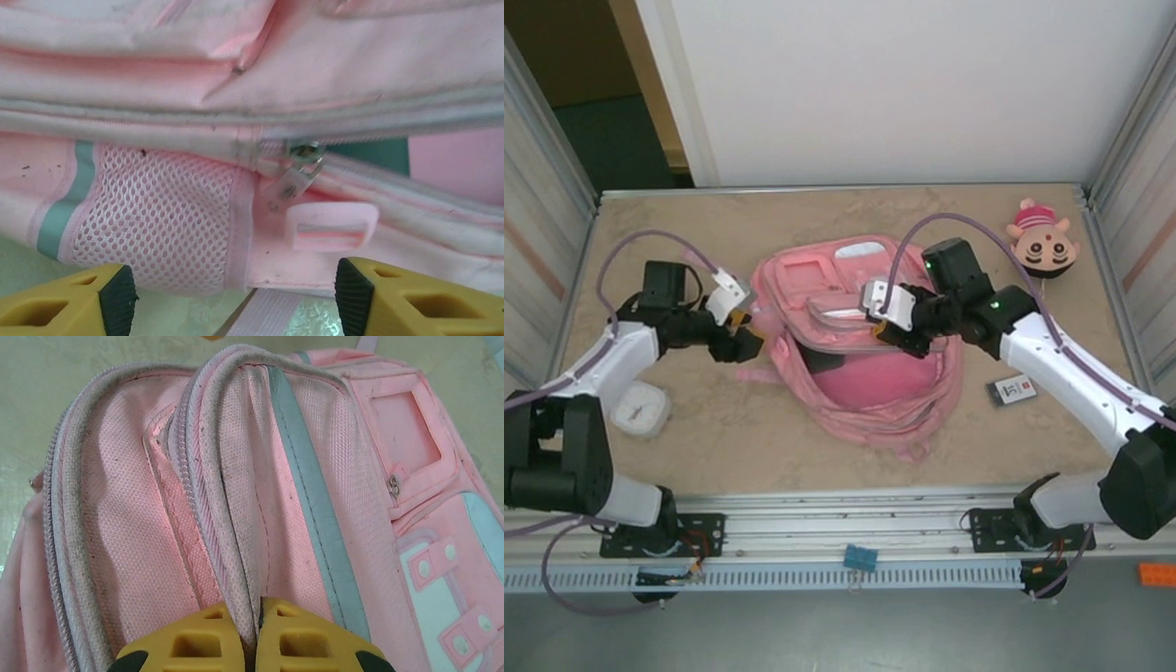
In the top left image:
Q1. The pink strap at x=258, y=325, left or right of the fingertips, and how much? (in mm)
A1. 16mm to the right, approximately.

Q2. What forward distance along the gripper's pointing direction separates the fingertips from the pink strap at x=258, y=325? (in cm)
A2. The pink strap at x=258, y=325 is 6.1cm ahead.

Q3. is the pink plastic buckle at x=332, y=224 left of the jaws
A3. no

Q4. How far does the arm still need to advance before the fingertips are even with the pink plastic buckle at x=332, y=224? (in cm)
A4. 4.0cm along the approach axis.

